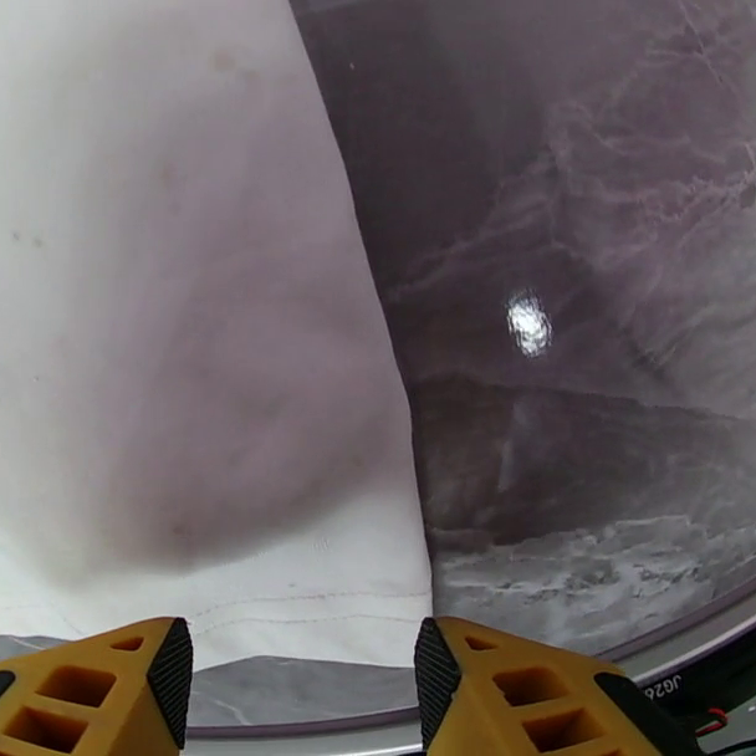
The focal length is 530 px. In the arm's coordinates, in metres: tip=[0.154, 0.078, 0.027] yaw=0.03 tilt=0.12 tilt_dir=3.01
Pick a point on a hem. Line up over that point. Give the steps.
Hem: pixel (287, 611)
Where the gripper would land: (324, 566)
Gap right in the picture ≈ -0.009 m
Gap up in the picture ≈ -0.017 m
Picture right, in the arm's axes = (cos(yaw), sin(yaw)) = (cos(0.03), sin(0.03)) = (1.000, 0.030)
Picture up, in the arm's axes = (-sin(yaw), cos(yaw)) = (-0.030, 1.000)
Move = gap right × picture right + gap up × picture up = -0.009 × (1.000, 0.030) + (-0.017) × (-0.030, 1.000) = (-0.008, -0.017) m
New position = tip + move = (0.154, 0.078) + (-0.008, -0.017) = (0.146, 0.061) m
Distance to move = √((-0.008)² + (-0.017)²) = 0.019 m
Lined up to begin with (within 0.02 m)? 0.019 < 0.02, so yes
